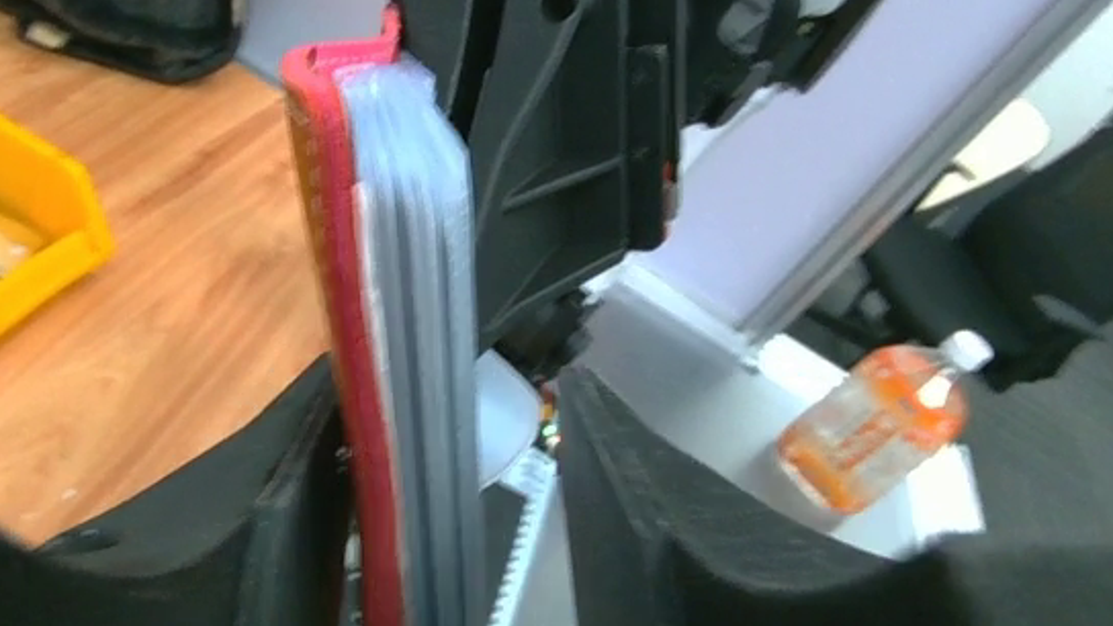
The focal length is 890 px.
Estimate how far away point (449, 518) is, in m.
0.115
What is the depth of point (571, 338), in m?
0.646
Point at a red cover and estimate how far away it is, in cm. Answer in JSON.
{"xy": [324, 174], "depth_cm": 10.5}
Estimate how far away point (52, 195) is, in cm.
60.0
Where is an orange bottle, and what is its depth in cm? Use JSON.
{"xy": [891, 414], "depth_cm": 74.8}
